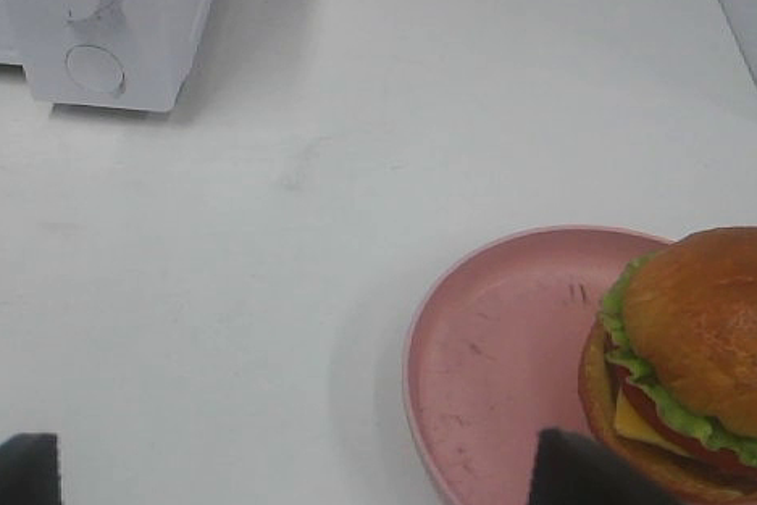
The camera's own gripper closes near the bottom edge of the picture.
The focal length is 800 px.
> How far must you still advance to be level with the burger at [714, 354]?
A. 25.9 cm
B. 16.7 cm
B
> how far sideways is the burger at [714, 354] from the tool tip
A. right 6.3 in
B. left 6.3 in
A
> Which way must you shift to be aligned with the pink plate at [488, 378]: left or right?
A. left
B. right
B
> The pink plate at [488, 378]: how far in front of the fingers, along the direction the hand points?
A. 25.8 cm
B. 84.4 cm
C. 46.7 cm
A
